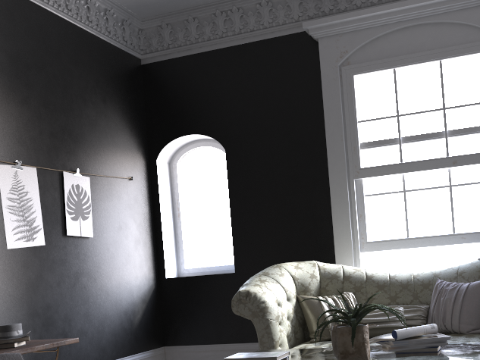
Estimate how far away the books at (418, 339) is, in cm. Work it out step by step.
Edges: (392, 341), (450, 339)
True span ≈ 31.8 cm
Span in pixels = √((450 - 392)² + (341 - 339)²) = 58 px
Focal length ≈ 670 px
Distance = focal length · true span / span in pixels = 670 · 31.8 / 58 = 367.3 cm
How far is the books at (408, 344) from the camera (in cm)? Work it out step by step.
Edges: (376, 344), (449, 338)
True span ≈ 40.3 cm
Span in pixels = √((449 - 376)² + (344 - 338)²) = 73 px
Distance = focal length · true span / span in pixels = 670 · 40.3 / 73 = 369.9 cm
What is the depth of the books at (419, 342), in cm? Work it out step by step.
Edges: (378, 343), (450, 337)
True span ≈ 39.9 cm
Span in pixels = √((450 - 378)² + (343 - 337)²) = 72 px
Distance = focal length · true span / span in pixels = 670 · 39.9 / 72 = 371.3 cm
